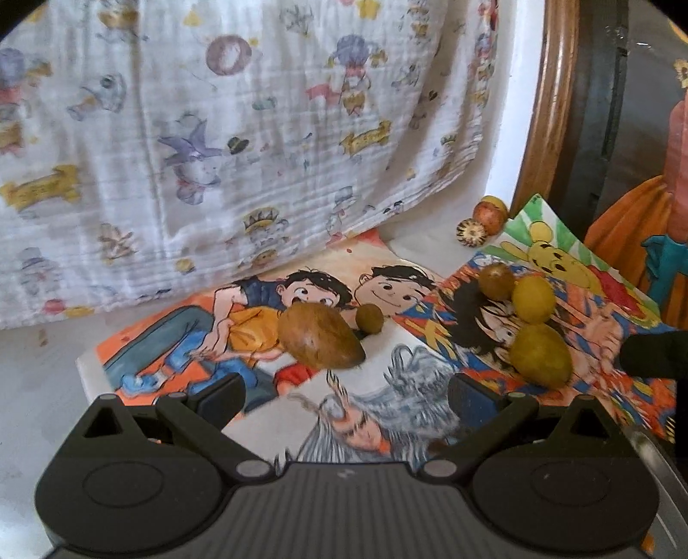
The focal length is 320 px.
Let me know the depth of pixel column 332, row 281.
36.8 cm
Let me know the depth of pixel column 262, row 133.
23.0 cm
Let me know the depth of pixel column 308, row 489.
5.5 cm
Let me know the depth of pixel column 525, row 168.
54.0 cm
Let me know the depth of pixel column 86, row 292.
20.0 cm
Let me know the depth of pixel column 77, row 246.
17.5 cm
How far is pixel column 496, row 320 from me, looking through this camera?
34.0 cm
